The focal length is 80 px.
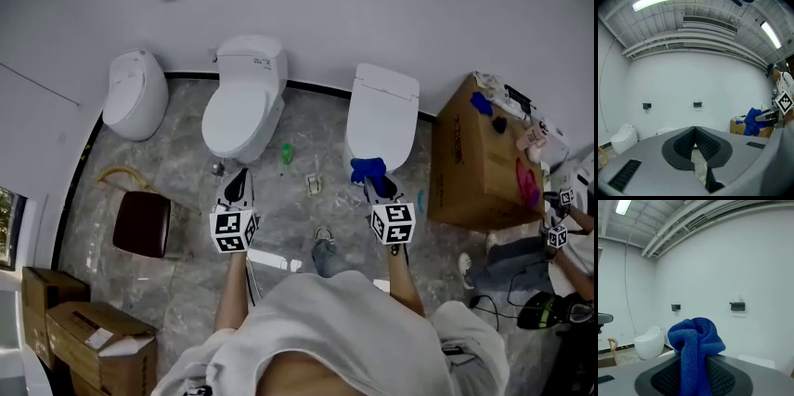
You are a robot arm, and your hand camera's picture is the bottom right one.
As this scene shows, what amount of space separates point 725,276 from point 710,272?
253mm

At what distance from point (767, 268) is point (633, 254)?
289.4 cm

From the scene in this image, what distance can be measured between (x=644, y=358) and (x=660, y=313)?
1.141 meters

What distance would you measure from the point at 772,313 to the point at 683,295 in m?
1.371

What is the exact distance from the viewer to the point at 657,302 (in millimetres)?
2213

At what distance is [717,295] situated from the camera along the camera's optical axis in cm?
116.3

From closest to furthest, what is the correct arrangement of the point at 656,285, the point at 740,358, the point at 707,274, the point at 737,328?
1. the point at 740,358
2. the point at 737,328
3. the point at 707,274
4. the point at 656,285

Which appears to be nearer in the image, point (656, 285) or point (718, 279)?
point (718, 279)

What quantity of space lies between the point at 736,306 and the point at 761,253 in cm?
71.9

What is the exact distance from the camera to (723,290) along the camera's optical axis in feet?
3.664

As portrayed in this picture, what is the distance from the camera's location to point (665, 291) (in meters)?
1.993

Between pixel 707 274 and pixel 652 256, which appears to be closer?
pixel 707 274

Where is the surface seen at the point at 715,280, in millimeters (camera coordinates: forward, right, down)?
(1206, 270, -251)

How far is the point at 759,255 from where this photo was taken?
0.854 metres

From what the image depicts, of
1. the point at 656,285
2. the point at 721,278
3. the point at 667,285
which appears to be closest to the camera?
the point at 721,278

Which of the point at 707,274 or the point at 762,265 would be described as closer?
the point at 762,265

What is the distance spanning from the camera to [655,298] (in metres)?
2.287

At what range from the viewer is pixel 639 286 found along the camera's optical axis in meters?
2.068

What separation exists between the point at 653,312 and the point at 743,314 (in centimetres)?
228.2

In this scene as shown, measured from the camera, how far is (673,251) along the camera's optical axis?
1.934 metres

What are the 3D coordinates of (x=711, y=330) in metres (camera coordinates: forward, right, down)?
(0.101, 0.019, 0.040)

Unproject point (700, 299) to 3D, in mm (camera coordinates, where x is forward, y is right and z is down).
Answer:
(1345, 62, 16)

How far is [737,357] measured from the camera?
88.1 centimetres
